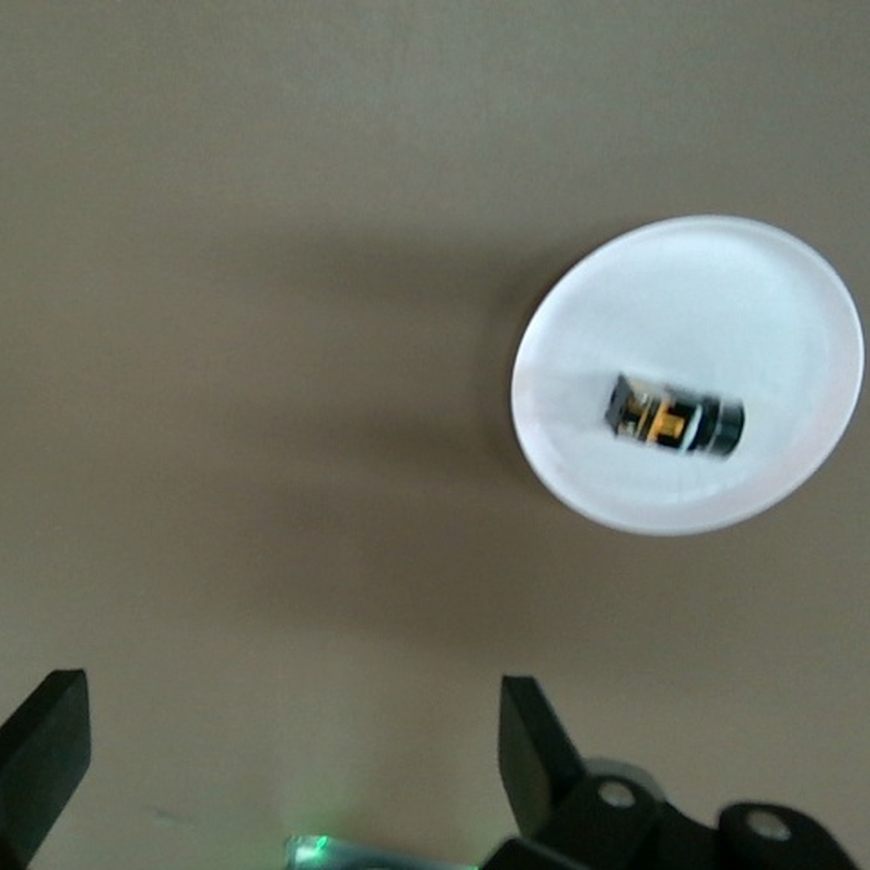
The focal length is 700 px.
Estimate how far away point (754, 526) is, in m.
0.436
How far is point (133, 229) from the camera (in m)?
0.423
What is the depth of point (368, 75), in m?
0.372
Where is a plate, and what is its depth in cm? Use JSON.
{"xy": [711, 303], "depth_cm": 38.3}
